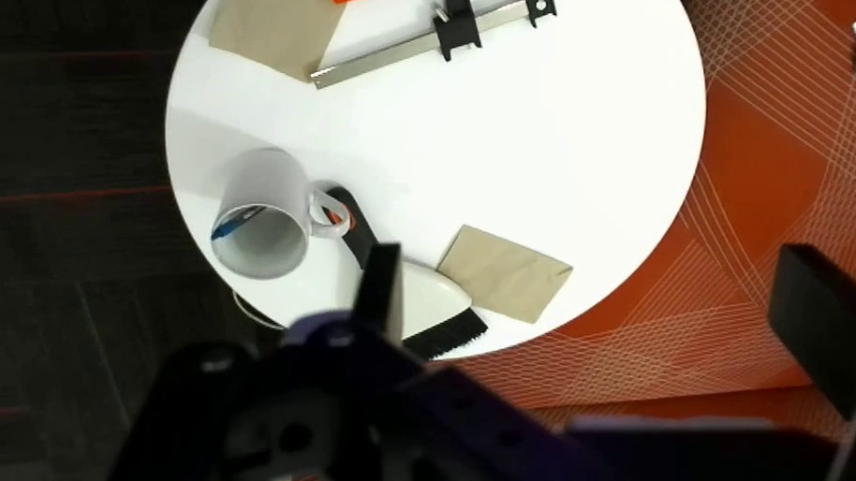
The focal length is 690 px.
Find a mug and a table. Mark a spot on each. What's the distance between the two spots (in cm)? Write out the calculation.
Mug: pixel (265, 176), depth ≈ 67.9 cm
Table: pixel (571, 152), depth ≈ 79.9 cm
Difference across the image ≈ 32.4 cm
Depth difference = 79.9 - 67.9 = 12.0 cm
Total distance = √(difference across the image² + depth difference²) = √(32.4² + 12.0²) = 34.6 cm
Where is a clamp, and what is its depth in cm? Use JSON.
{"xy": [459, 7], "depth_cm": 67.1}
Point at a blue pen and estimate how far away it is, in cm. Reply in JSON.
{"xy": [237, 221], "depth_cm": 66.2}
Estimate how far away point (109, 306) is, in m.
1.622
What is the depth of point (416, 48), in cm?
68.9
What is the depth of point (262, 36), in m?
0.670
